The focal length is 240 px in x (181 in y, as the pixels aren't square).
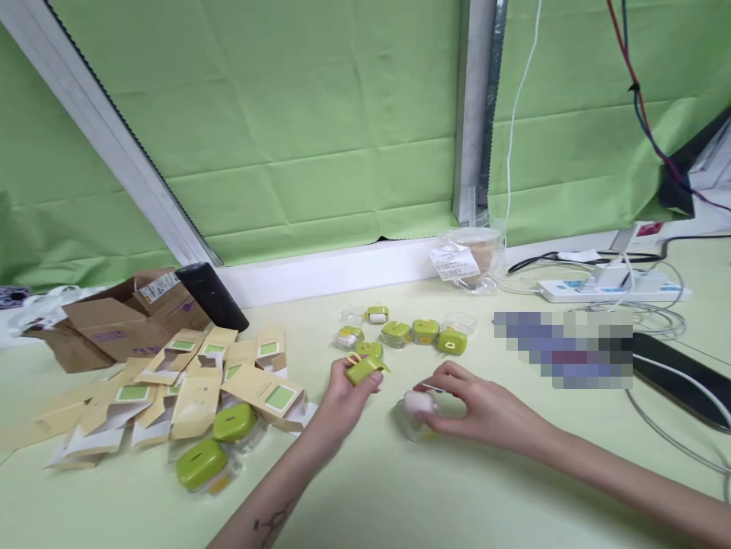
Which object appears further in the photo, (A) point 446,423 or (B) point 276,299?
(B) point 276,299

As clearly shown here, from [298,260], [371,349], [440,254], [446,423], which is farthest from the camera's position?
[298,260]

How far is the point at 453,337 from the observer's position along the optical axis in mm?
415

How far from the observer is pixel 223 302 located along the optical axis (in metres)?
0.503

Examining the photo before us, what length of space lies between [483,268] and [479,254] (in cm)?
4.8

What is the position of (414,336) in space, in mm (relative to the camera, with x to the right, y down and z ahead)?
(87, 149, 452)

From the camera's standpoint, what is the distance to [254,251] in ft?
2.247

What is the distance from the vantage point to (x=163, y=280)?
490 mm

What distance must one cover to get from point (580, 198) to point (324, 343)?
777mm

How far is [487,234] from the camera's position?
534mm

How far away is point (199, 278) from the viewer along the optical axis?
1.490 ft

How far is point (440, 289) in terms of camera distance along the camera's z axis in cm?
62.0

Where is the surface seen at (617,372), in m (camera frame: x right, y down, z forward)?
(0.323, 0.168, 0.343)

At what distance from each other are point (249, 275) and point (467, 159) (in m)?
0.652

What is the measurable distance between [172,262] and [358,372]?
0.688 meters

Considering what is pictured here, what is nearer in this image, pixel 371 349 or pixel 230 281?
pixel 371 349

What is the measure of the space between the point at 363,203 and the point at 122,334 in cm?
66.2

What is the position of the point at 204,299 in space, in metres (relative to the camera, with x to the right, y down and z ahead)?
(-0.334, 0.069, 0.481)

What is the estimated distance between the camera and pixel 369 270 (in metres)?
0.630

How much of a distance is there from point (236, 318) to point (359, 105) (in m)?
0.668

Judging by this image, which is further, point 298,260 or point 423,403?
point 298,260

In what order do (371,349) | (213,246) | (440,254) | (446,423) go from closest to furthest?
1. (446,423)
2. (371,349)
3. (440,254)
4. (213,246)

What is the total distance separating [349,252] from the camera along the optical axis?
23.35 inches
